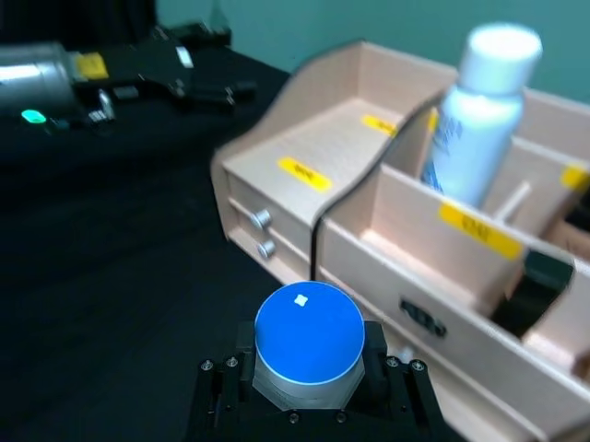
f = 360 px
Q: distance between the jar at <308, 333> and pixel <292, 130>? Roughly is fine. roughly 22 centimetres
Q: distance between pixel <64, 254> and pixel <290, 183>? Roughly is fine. roughly 23 centimetres
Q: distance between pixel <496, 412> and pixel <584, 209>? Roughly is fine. roughly 12 centimetres
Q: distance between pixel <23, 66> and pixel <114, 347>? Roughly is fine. roughly 22 centimetres
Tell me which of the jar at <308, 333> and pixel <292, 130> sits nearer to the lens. The jar at <308, 333> sits closer.
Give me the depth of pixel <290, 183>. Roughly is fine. I'd estimate 28 centimetres.
